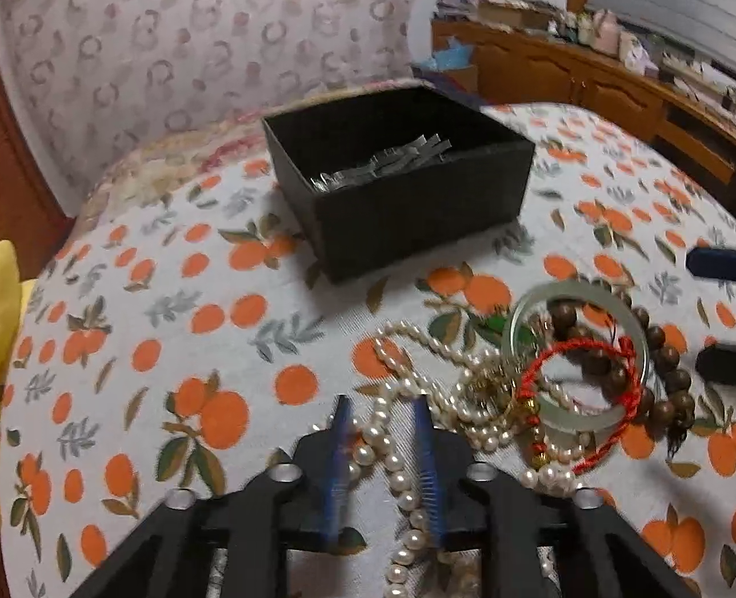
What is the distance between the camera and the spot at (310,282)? 0.186 m
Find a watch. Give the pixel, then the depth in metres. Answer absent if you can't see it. absent
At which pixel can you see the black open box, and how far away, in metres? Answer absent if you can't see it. (400,204), 0.160 m
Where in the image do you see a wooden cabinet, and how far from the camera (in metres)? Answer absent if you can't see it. (587,81), 1.029 m
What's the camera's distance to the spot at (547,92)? 1.247 m
